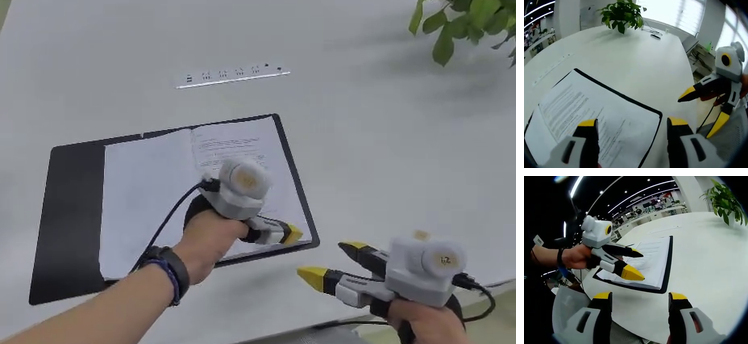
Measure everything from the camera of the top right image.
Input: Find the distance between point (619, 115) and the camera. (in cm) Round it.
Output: 16 centimeters
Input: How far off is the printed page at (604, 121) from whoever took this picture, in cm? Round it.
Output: 14 centimeters
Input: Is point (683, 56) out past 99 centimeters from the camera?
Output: No
